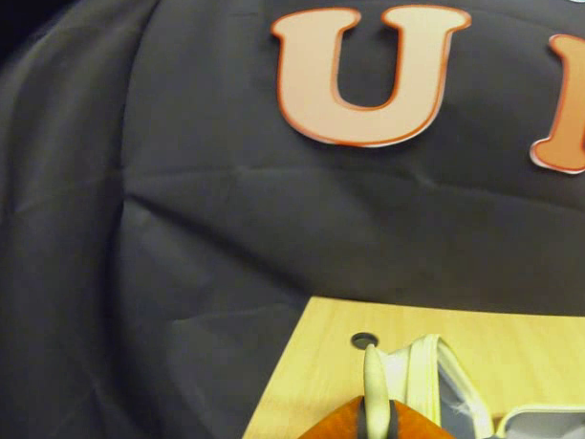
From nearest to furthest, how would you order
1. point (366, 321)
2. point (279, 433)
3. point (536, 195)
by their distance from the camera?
point (279, 433) → point (536, 195) → point (366, 321)

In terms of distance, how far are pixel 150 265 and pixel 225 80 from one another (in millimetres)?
496

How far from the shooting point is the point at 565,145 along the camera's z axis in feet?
1.259

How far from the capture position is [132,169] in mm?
706

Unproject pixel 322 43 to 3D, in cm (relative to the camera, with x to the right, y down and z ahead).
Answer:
(2.4, -37.3, 48.3)

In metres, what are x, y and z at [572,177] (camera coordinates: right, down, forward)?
(0.515, -0.125, 0.402)

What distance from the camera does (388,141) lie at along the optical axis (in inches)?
20.44

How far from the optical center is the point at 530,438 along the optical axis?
24.3cm

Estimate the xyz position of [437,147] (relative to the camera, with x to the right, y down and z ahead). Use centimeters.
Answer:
(24.8, -15.6, 49.5)

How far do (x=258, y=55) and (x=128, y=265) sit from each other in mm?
599

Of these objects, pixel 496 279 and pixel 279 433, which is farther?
pixel 496 279

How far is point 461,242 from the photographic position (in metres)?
0.550

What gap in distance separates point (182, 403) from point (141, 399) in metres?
0.123

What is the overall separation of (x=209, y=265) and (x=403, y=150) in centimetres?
52.0

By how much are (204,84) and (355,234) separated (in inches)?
19.57

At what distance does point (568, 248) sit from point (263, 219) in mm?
681

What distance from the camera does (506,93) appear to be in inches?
15.70

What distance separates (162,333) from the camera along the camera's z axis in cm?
71.4

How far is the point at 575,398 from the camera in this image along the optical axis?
0.288m

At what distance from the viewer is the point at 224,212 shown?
0.686 meters

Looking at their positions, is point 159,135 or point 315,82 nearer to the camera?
point 315,82

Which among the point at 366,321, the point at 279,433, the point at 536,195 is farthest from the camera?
the point at 366,321

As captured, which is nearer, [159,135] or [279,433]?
[279,433]
